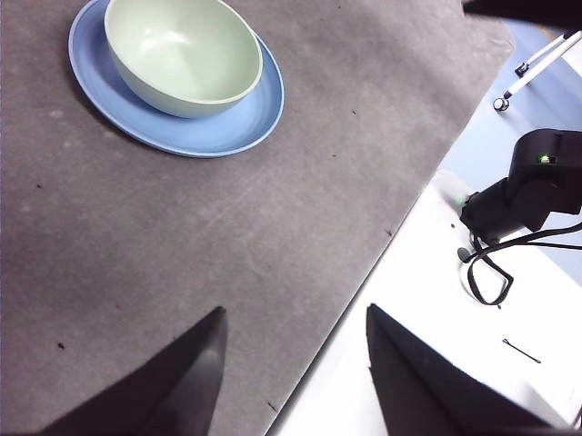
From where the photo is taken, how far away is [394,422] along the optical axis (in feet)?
0.322

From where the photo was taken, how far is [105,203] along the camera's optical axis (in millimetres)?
332

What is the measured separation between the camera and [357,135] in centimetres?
49.9

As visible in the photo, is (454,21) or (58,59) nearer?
(58,59)

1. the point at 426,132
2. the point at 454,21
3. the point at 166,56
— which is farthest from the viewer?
the point at 454,21

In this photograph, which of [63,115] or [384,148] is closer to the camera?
[63,115]

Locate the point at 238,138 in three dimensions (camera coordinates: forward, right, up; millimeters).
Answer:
(410, -59, 80)

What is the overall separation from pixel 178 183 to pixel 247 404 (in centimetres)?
19.3

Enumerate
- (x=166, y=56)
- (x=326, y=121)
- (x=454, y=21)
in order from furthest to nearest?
(x=454, y=21) > (x=326, y=121) > (x=166, y=56)

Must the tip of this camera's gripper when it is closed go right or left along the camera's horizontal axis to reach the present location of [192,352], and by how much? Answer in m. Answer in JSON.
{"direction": "left", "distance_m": 0.025}

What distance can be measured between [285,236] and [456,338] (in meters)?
0.213

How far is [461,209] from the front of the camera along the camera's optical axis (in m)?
0.526

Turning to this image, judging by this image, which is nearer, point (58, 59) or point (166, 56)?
point (58, 59)

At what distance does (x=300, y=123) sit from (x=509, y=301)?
0.325 m

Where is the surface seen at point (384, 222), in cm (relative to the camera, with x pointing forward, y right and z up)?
(45.8, 9.6, -0.4)

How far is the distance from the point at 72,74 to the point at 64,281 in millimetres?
190

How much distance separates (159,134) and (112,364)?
7.80 inches

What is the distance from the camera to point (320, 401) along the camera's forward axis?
13.57 inches

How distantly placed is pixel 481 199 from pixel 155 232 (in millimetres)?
377

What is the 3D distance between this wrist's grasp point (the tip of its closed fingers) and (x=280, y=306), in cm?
24.5

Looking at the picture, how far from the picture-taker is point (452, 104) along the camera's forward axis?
0.619 meters

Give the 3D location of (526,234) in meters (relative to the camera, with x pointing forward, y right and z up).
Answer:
(0.496, 0.274, -0.019)

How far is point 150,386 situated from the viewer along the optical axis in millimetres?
80

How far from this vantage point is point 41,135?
1.089ft

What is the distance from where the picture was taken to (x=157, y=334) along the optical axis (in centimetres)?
31.0

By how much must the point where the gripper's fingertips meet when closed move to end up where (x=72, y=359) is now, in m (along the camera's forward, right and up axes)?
(0.157, -0.153, -0.065)

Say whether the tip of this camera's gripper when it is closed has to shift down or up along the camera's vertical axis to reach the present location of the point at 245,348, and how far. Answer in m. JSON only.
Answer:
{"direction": "down", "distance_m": 0.075}
